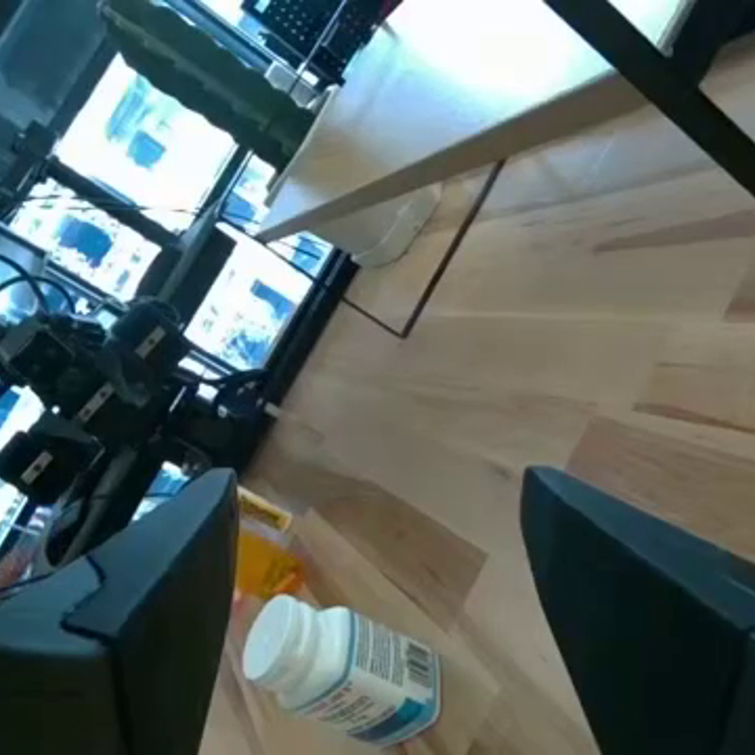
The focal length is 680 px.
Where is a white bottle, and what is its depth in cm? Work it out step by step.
Location: (347, 672)
Endpoints: (250, 632), (438, 709)
Size in pixels = √((438 - 250)² + (709 - 632)²) = 203 px
Actual size ≈ 9.4 cm
Distance = focal length · actual size / size in pixels = 680 · 9.4 / 203 = 31.5 cm
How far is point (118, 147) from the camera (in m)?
2.568
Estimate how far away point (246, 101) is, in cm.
64.9
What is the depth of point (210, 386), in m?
0.799
